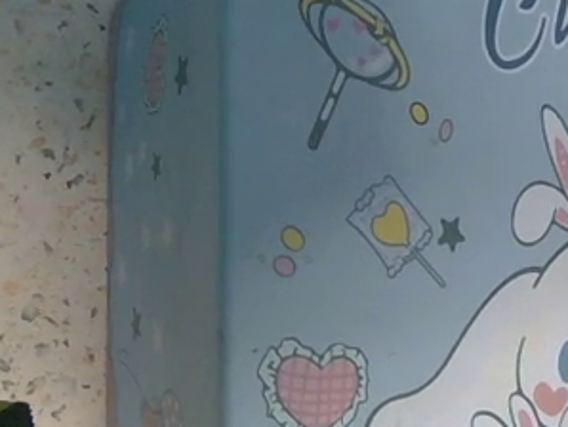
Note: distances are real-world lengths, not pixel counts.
Prompt: What is the distance between the spot at (380, 212) and the spot at (143, 189), measured point to point?
Response: 2.0 inches

Prompt: Please verify whether the lens is less than 2 inches from the spot at (408, 372). Yes or no?
Response: no

Prompt: How far from the camera would you say the spot at (380, 212) is?
Response: 4.7 inches

Prompt: Which has the larger distance to the camera, the spot at (143, 189) or the spot at (351, 197)?
Response: the spot at (143, 189)

